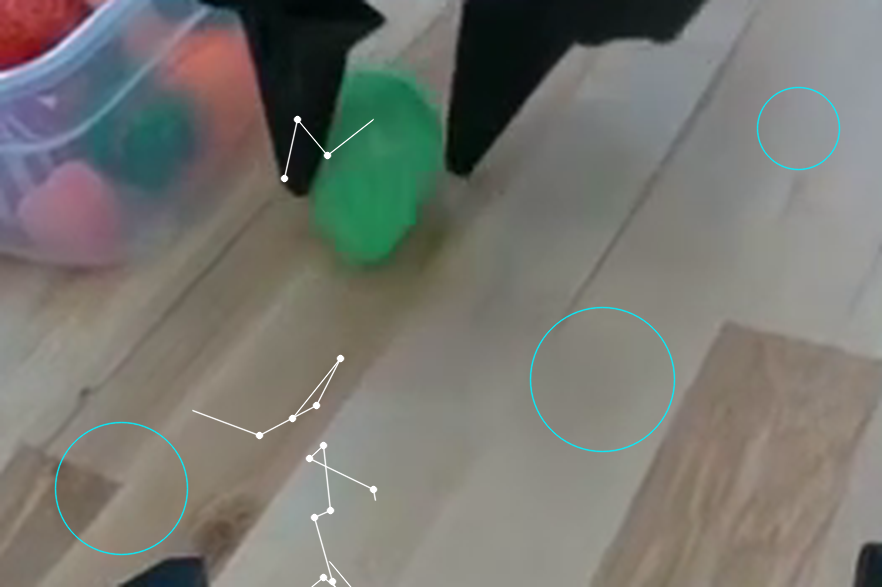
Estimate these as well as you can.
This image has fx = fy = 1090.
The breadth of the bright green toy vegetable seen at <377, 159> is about 37 mm.
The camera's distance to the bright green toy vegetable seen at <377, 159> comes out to 338 mm.
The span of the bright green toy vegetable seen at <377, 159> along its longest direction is 62 mm.
